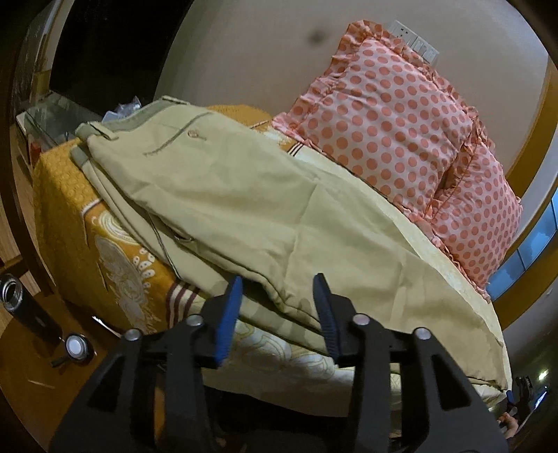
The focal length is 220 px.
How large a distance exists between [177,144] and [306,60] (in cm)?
56.5

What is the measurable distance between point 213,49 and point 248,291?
0.803 metres

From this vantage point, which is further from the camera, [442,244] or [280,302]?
[442,244]

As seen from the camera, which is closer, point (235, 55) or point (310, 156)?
point (310, 156)

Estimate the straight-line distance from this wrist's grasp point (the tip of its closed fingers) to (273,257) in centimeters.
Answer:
2.0

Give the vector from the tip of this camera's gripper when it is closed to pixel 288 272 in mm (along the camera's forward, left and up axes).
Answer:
(22, -7, 3)

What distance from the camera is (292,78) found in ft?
1.789

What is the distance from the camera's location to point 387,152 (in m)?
0.460

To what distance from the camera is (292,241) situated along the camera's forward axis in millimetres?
188

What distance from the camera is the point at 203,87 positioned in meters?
0.611

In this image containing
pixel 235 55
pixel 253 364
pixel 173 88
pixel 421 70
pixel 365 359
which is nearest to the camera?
pixel 365 359

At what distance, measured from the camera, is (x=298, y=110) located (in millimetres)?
529

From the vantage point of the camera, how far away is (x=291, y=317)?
131mm

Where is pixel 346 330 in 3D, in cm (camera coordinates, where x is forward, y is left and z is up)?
(7.2, -2.6, -3.9)

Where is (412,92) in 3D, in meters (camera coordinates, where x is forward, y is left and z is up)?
(0.398, -0.355, 0.361)

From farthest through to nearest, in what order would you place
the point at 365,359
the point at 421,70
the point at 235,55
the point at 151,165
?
the point at 235,55 > the point at 421,70 > the point at 151,165 > the point at 365,359

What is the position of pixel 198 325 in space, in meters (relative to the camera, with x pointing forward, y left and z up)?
(0.071, 0.030, -0.037)

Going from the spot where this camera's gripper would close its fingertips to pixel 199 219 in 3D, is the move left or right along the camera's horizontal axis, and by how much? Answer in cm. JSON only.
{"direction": "left", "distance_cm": 5.0}

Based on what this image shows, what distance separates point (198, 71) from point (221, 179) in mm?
701

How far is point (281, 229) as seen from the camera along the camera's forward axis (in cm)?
18.9

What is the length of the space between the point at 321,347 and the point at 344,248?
123 mm

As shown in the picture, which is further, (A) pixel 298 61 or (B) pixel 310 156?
(A) pixel 298 61

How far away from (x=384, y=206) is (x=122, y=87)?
90.5 cm

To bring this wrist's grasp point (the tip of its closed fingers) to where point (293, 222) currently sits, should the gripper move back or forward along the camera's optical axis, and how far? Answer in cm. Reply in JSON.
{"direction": "forward", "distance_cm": 7.9}

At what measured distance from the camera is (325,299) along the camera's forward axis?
9.3cm

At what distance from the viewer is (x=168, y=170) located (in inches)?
6.24
